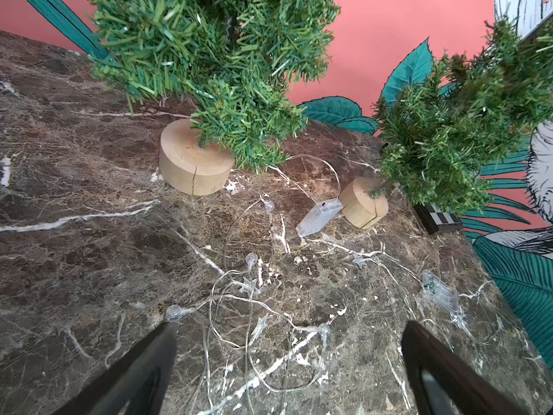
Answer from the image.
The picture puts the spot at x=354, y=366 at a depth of 33.2 centimetres.
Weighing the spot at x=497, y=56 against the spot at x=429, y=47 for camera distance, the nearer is the spot at x=497, y=56.
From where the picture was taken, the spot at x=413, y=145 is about 34.9 centimetres away.
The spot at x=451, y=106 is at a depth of 31.4 centimetres.
